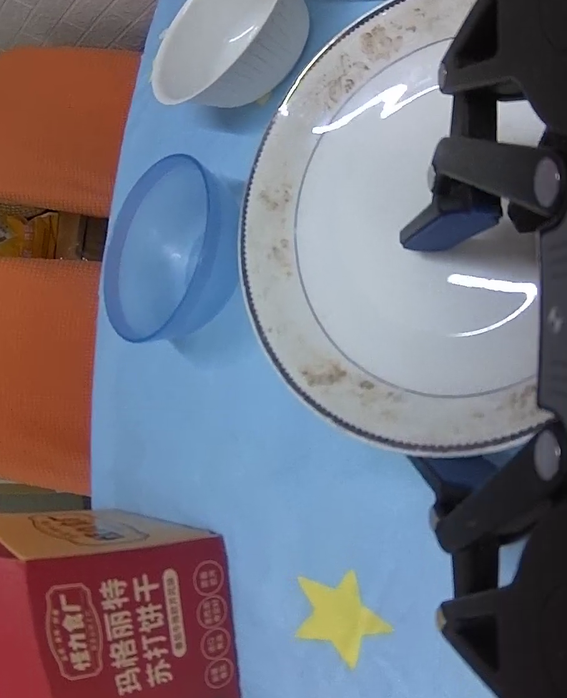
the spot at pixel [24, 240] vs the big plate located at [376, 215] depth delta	0.796 m
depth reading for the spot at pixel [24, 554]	0.159 m
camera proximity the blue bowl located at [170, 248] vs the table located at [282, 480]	the table
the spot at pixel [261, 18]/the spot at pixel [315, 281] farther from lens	the spot at pixel [261, 18]
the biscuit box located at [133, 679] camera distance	0.170 m
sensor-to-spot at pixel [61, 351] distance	0.679 m
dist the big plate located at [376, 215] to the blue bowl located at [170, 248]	0.150 m
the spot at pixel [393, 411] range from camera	0.145 m
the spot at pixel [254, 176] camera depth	0.196 m
